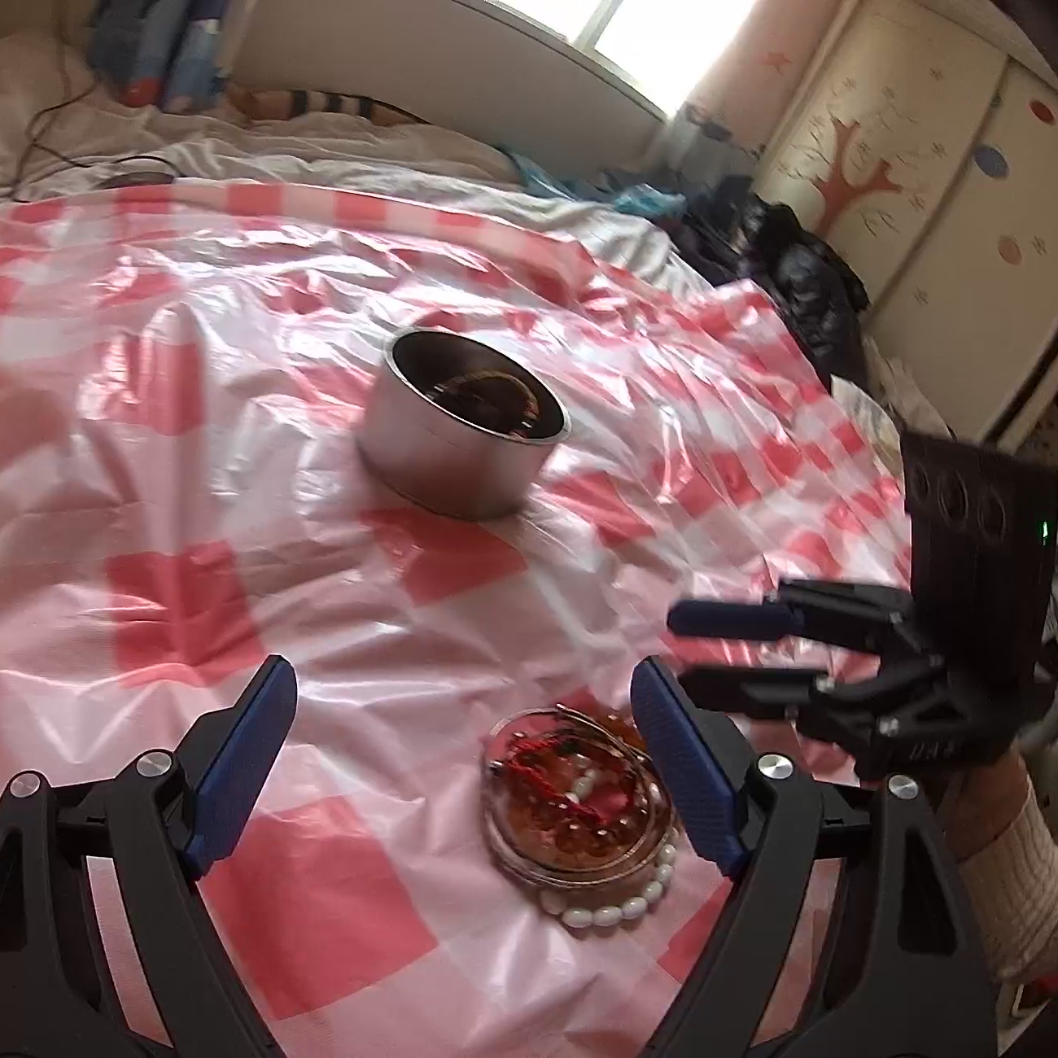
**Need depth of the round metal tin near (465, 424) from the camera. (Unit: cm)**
Its depth is about 20.4 cm.

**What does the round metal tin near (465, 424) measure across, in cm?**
Best guess: 8.6 cm.

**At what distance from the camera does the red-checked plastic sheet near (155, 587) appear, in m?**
It's roughly 0.156 m from the lens.

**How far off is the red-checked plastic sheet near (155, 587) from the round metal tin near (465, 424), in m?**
Around 0.137 m.

